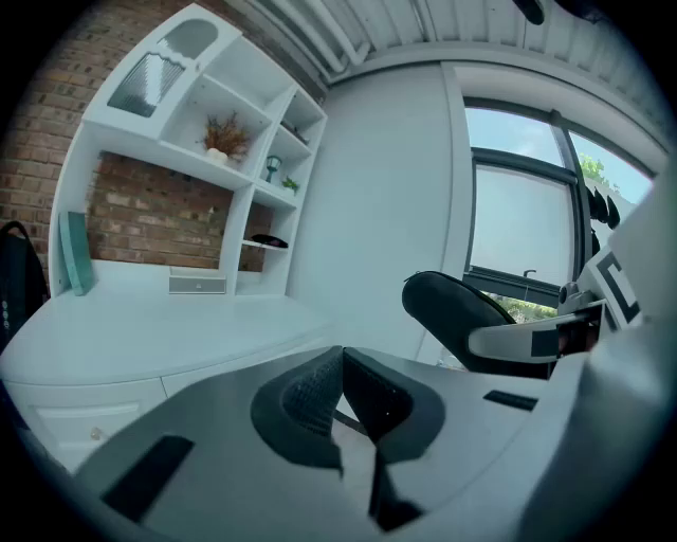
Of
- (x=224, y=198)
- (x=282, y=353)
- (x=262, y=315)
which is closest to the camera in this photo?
(x=282, y=353)

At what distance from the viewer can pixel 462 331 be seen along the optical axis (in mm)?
126

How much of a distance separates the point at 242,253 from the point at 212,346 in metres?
0.733

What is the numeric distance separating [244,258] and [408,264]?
0.952 metres

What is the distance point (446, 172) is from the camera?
2.091 feet

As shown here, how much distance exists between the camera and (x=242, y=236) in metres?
0.603

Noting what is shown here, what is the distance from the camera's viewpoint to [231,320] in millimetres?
445

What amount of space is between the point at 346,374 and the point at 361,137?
47.66 inches

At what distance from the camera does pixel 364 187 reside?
832 mm

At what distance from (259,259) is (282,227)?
1.075 ft

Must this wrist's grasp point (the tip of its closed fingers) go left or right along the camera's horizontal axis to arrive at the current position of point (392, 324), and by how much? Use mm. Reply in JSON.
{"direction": "right", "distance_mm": 241}

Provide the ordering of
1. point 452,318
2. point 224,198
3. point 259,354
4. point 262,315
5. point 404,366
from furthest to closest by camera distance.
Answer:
point 224,198, point 262,315, point 259,354, point 452,318, point 404,366

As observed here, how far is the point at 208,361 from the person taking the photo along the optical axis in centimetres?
25.5

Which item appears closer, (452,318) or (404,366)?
(404,366)

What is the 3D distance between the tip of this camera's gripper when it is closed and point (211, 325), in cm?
48.0

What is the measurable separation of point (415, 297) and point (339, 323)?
740 millimetres

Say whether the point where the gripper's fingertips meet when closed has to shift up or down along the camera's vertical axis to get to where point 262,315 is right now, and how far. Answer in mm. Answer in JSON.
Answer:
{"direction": "down", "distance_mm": 119}

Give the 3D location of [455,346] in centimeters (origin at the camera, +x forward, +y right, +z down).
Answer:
(13.0, 11.3, 7.7)

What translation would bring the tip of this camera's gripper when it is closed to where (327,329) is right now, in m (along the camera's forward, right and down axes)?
(0.531, -0.066, 0.198)

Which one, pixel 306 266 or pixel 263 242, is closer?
pixel 263 242

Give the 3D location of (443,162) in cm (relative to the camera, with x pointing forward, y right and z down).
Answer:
(64.2, 52.2, -54.8)

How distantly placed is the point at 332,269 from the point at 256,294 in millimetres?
421

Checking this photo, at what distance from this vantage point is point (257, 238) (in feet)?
2.489

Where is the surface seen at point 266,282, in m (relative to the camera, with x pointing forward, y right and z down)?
(0.908, -0.454, 0.075)

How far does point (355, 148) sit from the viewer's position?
871mm

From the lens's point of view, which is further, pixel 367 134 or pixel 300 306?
pixel 367 134

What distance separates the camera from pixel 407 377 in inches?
2.52
